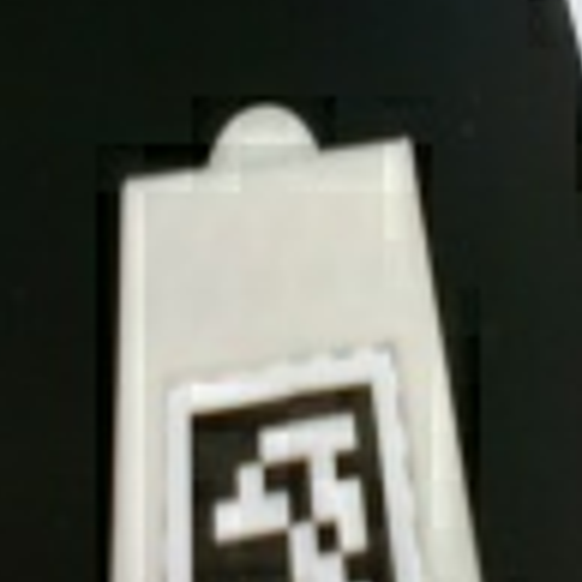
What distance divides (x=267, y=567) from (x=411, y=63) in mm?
100

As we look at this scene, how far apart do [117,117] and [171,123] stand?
0.010m

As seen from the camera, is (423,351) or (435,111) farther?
(435,111)

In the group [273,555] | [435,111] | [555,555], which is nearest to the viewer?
[273,555]

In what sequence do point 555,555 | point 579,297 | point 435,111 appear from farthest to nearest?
point 435,111 → point 579,297 → point 555,555

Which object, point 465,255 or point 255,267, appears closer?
point 255,267

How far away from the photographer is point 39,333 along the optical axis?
0.156 metres

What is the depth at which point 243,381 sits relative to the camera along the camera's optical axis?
0.340 feet

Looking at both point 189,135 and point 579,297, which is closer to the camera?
point 579,297

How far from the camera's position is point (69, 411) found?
0.148m

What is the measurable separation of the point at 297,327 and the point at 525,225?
0.068m

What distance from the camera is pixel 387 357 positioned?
4.07 inches

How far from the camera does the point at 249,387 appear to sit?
0.103 metres

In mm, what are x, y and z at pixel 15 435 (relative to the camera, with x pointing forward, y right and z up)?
(147, -42, -12)

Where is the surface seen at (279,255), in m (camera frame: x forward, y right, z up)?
(0.112, -0.001, 0.002)

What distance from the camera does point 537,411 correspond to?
143mm

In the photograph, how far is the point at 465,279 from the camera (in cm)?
15.6

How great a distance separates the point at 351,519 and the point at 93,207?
0.086 meters

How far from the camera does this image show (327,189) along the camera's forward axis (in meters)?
0.116

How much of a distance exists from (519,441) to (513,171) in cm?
3.6

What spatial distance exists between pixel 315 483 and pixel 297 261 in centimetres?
1.9

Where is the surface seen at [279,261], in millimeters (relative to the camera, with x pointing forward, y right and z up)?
(111, -1, 2)

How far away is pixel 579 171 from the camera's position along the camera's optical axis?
16.5cm
